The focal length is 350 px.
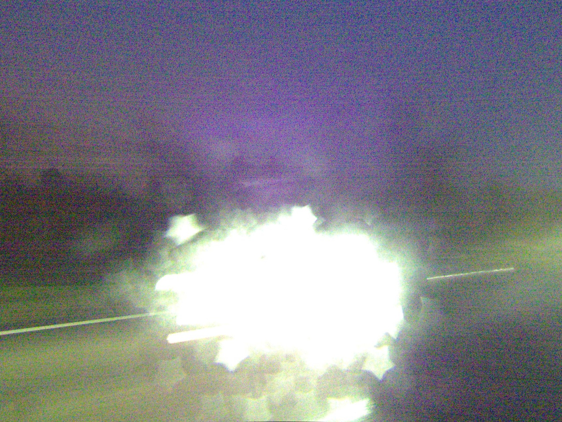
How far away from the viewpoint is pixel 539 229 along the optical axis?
1843 centimetres

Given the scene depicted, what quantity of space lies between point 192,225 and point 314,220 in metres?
4.12

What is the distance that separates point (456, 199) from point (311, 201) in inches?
304

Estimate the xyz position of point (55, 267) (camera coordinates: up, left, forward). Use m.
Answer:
(-1.21, 5.00, 7.73)

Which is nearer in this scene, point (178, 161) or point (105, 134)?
point (105, 134)

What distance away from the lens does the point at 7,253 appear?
7286mm

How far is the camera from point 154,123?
403 inches

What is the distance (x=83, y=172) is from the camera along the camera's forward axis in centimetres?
789

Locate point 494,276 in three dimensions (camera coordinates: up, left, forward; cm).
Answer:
(-97, -328, 525)

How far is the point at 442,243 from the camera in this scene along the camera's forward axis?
5092 millimetres

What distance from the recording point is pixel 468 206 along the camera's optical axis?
50.4 ft

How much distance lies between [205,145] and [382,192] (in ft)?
26.6

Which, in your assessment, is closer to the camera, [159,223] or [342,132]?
[159,223]

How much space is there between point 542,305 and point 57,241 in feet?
32.6

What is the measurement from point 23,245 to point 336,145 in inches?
348

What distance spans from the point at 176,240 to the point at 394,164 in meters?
10.5

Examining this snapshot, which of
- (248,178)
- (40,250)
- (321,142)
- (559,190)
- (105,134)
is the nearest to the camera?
(40,250)

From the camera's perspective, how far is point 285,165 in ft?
35.6

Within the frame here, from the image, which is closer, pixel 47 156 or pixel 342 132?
pixel 47 156

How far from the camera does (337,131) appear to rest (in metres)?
11.1

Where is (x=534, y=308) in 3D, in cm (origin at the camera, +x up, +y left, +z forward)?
(-152, -411, 555)

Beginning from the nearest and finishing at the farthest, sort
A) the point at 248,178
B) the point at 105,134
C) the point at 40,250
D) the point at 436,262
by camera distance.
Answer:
the point at 436,262, the point at 40,250, the point at 105,134, the point at 248,178

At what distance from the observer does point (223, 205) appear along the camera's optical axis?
33.0 feet
